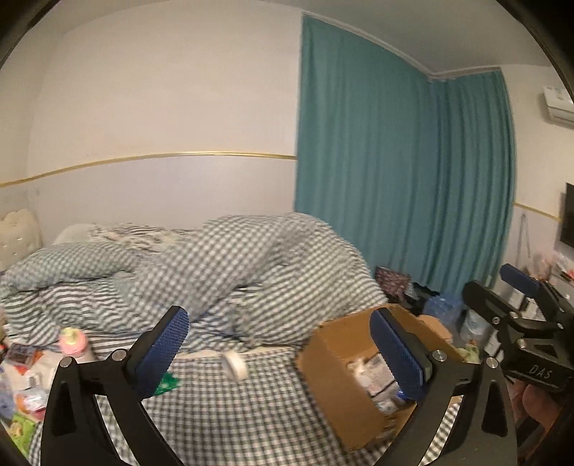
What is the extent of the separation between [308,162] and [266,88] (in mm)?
586

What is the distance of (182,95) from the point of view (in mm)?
1009

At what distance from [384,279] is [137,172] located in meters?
2.145

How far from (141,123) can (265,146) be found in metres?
0.797

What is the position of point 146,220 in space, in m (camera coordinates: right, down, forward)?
(-0.799, -0.148, 1.170)

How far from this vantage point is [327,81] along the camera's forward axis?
1.244 metres

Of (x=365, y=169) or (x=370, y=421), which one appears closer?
(x=370, y=421)

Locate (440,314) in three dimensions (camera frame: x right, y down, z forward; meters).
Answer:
(1.293, 0.551, 1.365)

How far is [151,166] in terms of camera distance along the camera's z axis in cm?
108.8

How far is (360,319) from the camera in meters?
0.495

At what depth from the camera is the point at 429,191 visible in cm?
182.5

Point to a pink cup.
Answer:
[74,342]

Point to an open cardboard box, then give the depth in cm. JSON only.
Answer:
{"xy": [334, 362], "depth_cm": 36.8}

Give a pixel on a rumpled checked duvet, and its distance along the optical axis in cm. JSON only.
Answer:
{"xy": [233, 265], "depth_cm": 51.8}

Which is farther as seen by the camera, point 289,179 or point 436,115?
point 436,115

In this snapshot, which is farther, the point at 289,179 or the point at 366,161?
the point at 366,161

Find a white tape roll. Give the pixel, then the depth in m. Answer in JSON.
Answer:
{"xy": [236, 364], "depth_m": 0.432}

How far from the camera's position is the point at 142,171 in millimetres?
1078

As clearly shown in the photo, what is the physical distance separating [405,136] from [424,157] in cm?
32.4

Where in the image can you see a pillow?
(68, 262)

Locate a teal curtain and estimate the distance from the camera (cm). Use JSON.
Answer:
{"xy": [395, 172], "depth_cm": 166.0}

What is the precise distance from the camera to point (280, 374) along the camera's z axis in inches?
19.13

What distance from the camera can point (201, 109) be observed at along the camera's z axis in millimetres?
1075
